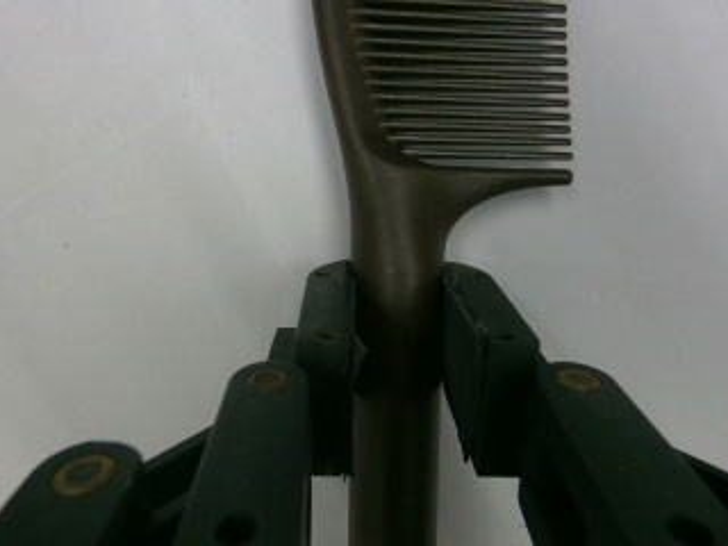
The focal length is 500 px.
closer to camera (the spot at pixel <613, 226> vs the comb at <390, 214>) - The comb at <390, 214>.
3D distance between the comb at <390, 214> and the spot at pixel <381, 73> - 2.3 centimetres.
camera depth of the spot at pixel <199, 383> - 11.3 centimetres.
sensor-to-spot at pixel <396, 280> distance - 8.4 centimetres.
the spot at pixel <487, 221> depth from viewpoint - 10.8 centimetres.
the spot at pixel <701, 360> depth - 11.3 centimetres.
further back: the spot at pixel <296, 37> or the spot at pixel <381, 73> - The spot at pixel <296, 37>.
